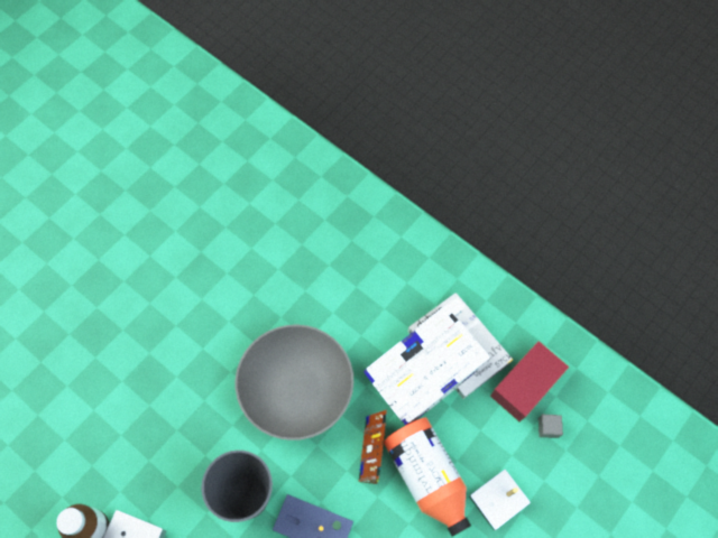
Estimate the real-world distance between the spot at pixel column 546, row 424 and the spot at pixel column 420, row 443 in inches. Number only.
7.4
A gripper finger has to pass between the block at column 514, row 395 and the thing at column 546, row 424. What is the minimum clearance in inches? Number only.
0.6
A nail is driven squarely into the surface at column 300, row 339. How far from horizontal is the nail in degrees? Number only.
37
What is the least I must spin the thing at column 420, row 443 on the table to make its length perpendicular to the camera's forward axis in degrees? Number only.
62
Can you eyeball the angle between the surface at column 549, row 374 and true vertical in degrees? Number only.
90
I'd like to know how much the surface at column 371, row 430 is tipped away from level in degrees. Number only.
66
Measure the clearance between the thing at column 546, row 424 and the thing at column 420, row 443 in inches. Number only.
5.2
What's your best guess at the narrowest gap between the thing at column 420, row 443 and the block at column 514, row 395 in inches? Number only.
4.1
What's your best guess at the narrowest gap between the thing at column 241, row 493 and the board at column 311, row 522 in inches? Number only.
0.8
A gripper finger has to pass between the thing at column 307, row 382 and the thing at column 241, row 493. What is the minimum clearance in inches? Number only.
1.8
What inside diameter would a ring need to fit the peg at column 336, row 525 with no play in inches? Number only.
0.4
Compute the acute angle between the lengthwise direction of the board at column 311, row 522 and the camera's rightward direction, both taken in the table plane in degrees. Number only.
21
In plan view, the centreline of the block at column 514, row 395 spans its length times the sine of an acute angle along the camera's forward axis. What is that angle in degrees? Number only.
47
